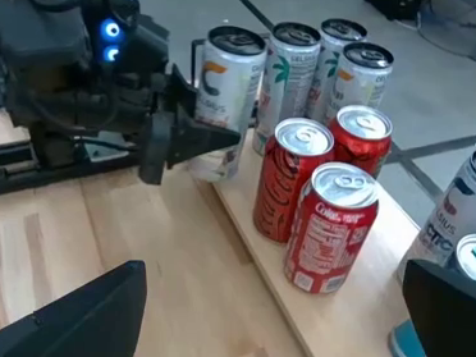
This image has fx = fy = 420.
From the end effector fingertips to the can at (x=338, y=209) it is 22.5 cm.
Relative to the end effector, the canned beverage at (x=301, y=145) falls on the right.
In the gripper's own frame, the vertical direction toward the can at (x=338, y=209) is down.
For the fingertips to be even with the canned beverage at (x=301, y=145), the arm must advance 27.1 cm.
